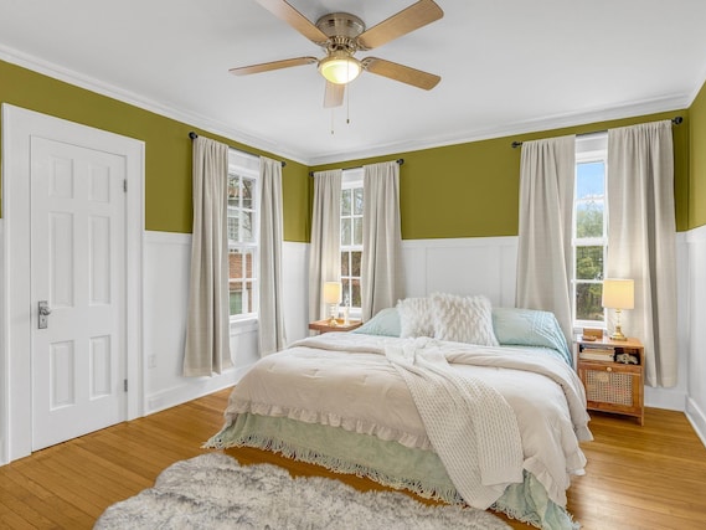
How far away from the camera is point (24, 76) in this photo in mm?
2720

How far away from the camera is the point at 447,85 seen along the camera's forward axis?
3.23m

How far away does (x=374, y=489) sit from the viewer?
2274mm

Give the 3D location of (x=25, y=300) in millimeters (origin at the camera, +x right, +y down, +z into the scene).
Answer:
(-2198, 241, 2705)

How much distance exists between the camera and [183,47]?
104 inches

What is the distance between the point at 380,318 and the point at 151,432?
220 centimetres

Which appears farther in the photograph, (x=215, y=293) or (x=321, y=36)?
(x=215, y=293)

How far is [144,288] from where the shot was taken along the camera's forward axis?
3429 mm

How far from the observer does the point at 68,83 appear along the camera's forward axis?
2.95m

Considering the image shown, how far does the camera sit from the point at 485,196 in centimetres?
433

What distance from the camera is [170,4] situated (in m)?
2.21

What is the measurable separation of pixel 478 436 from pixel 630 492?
3.39ft

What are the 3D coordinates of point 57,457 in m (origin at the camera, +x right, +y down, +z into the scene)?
(-1.96, 1.28, 2.68)

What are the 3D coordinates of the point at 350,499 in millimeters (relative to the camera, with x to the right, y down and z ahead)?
(-14, 1233, 2151)

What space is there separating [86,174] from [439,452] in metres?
3.11

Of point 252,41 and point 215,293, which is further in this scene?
point 215,293

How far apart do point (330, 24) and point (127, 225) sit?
2.25 m

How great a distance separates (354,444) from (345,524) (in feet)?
1.76

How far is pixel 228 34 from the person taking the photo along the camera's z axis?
250 cm

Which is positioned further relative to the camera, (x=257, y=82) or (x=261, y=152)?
(x=261, y=152)

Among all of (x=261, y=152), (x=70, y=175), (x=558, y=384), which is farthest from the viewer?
(x=261, y=152)

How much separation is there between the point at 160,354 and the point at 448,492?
8.73ft

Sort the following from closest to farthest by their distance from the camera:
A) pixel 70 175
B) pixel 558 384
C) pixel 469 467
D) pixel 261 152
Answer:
pixel 469 467, pixel 558 384, pixel 70 175, pixel 261 152
